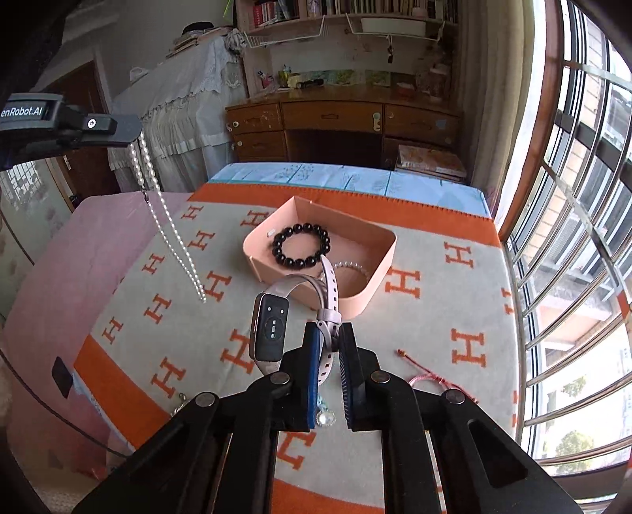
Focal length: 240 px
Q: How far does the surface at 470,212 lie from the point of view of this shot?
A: 15.6in.
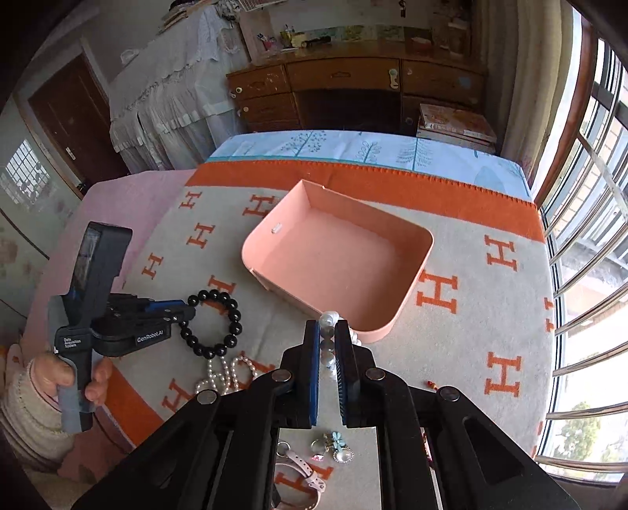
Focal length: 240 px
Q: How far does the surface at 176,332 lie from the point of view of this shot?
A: 10.6in.
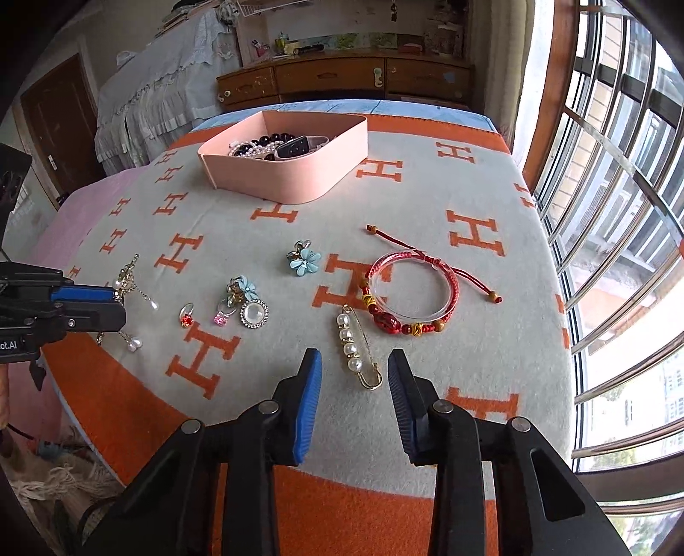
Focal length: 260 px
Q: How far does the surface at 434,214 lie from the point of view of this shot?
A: 8.2in.
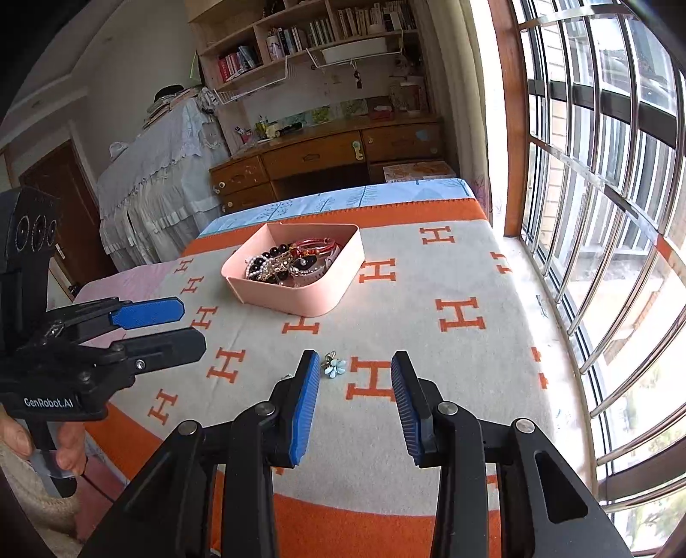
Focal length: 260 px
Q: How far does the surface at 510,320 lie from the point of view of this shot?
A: 9.3in.
